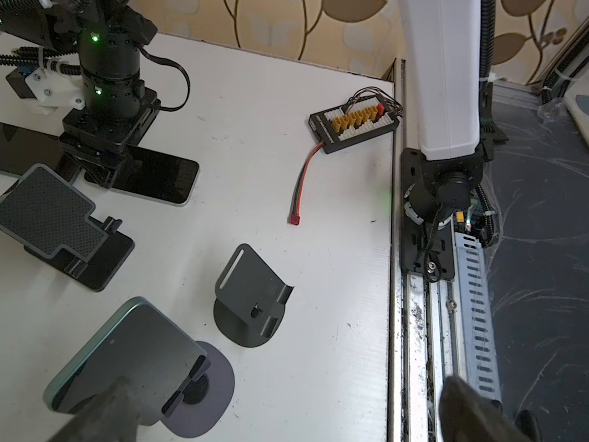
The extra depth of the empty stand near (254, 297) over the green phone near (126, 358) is 12 centimetres.
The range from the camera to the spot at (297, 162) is 50 centimetres.
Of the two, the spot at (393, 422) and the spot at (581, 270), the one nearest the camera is the spot at (393, 422).
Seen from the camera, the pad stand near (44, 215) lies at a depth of 32 centimetres.
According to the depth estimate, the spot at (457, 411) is 9 centimetres from the camera.
